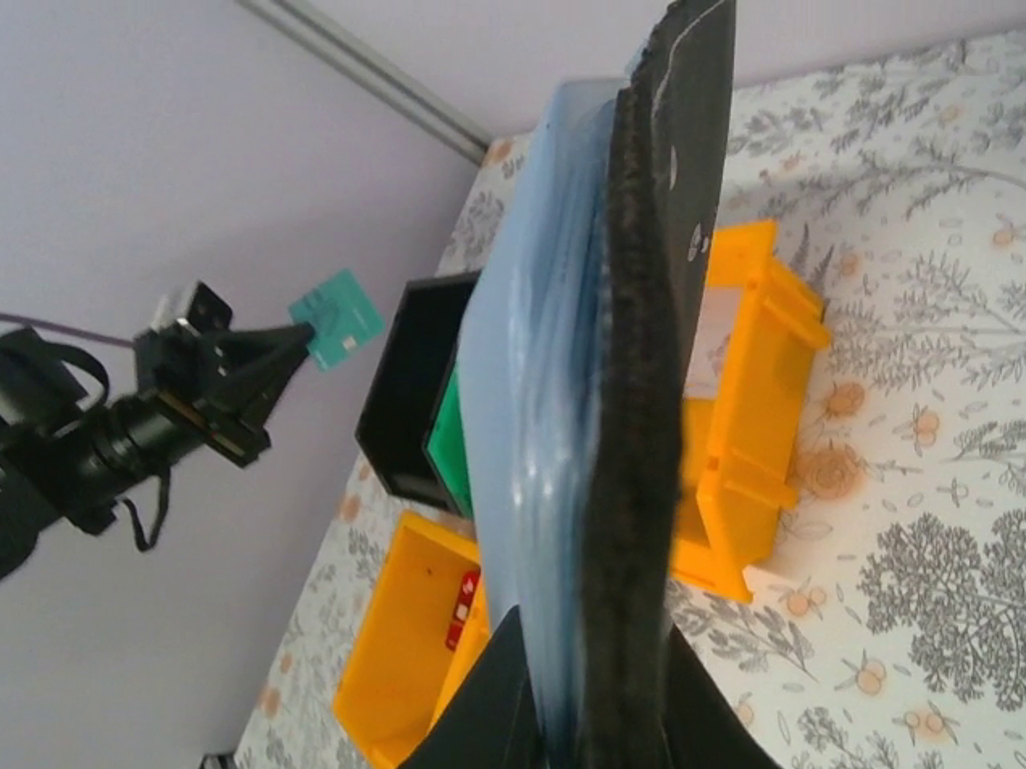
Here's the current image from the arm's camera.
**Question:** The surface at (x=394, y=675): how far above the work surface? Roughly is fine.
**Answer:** It's 46 mm up.

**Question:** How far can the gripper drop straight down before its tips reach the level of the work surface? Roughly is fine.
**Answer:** The tips are 254 mm up.

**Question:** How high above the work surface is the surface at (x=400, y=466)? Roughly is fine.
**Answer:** Its height is 34 mm.

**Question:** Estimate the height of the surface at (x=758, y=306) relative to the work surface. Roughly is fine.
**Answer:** Its height is 73 mm.

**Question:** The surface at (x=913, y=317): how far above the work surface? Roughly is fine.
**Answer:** Its height is 0 mm.

